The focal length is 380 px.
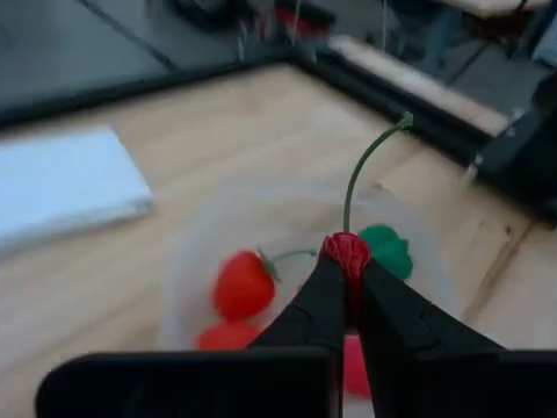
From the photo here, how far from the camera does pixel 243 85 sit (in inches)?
19.20

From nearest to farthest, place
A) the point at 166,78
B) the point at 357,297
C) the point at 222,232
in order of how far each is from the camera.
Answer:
1. the point at 357,297
2. the point at 222,232
3. the point at 166,78

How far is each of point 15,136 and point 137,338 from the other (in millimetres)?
237

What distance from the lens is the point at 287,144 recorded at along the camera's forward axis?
0.404 meters

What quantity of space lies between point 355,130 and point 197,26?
2740 mm

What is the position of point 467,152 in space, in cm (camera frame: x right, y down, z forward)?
(21.9, -6.5, 41.7)

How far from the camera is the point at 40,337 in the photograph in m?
0.228

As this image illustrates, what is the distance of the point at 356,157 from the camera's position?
40.4 centimetres

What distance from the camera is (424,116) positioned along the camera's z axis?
0.474 metres

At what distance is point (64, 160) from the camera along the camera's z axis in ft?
1.072

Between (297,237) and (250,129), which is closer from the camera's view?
(297,237)

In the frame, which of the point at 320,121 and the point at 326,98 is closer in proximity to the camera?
the point at 320,121

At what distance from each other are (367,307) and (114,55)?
8.479ft

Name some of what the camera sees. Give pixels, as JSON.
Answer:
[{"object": "thin green stem", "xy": [354, 174]}]

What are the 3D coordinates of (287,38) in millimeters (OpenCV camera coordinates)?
(65, -1164, 2584)

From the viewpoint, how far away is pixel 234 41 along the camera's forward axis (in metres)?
2.703

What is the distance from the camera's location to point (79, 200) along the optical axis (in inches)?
11.68

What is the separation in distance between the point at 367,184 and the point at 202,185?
0.159 meters
